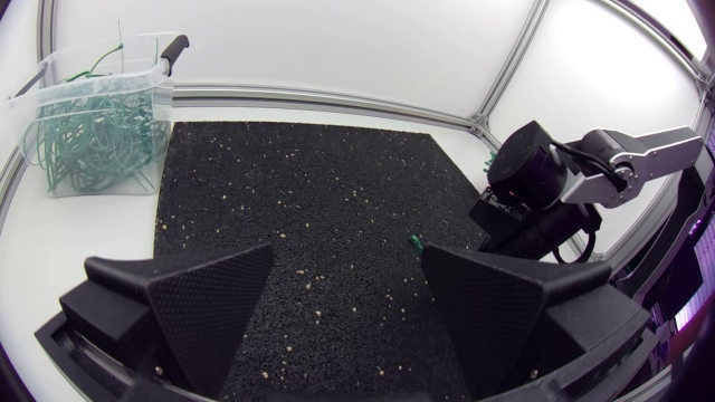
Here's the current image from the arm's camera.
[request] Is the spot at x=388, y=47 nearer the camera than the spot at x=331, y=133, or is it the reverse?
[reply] The spot at x=331, y=133.
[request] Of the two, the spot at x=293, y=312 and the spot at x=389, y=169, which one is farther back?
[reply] The spot at x=389, y=169.
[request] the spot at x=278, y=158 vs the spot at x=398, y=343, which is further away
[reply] The spot at x=278, y=158.
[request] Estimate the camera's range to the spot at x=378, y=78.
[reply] About 0.624 m.
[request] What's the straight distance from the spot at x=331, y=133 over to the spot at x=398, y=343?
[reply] About 0.383 m.
